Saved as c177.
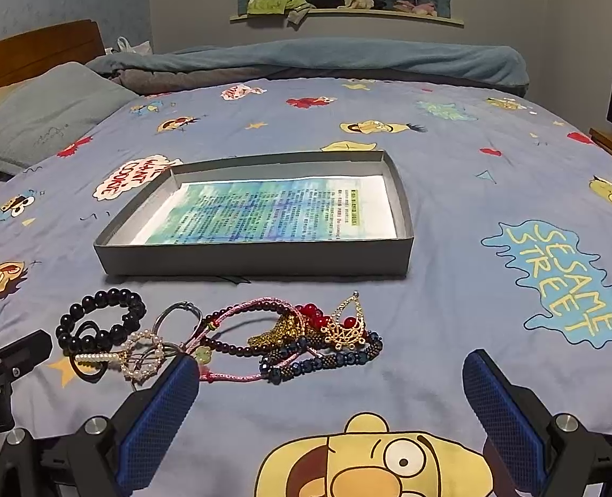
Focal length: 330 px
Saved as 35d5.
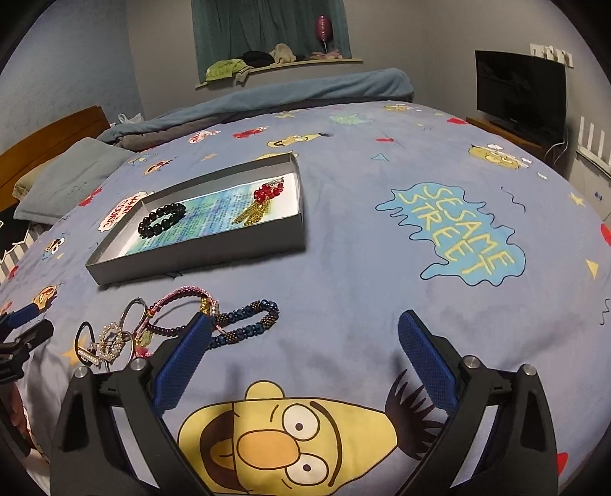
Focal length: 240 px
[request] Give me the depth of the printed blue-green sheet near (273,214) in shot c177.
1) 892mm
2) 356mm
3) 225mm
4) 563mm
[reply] 2)
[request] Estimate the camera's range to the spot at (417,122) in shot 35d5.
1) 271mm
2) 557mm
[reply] 2)
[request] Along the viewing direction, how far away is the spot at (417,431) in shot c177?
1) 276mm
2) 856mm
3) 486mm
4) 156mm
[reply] 4)
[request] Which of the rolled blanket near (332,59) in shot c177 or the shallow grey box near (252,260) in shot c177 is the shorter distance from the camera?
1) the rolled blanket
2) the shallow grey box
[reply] 2)
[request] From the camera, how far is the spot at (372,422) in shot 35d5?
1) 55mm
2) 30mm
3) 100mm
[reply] 3)
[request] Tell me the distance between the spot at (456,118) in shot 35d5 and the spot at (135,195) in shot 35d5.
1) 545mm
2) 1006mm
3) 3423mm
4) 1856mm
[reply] 2)
